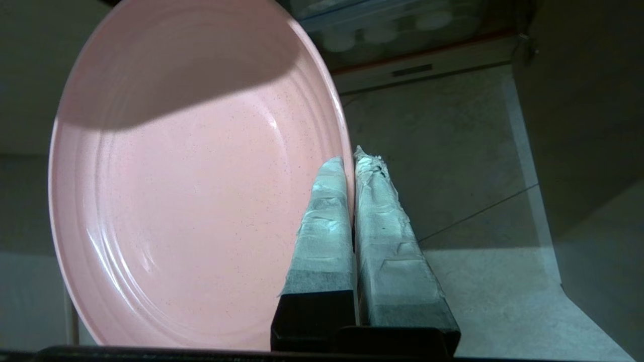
<question>How far into the scene is the spot at pixel (x=472, y=88), counting from the camera? No need to be exact. Write numbers in words.</question>
<answer>sixty-four centimetres</answer>
<question>Say the depth of the spot at pixel (x=102, y=307). No need to be exact. Write numbers in words.</question>
<answer>nineteen centimetres</answer>
<question>In terms of distance from the camera, does the spot at pixel (x=603, y=84) exceed the spot at pixel (x=13, y=290)?</question>
<answer>no</answer>
<question>From the spot at pixel (x=80, y=92), how far is the spot at pixel (x=13, y=290)? No need to be exact. Write numbers in words.</question>
<answer>one hundred eight centimetres</answer>
<question>Estimate depth: the spot at pixel (x=443, y=183). No need to be exact. Write numbers in words.</question>
<answer>sixty-seven centimetres</answer>
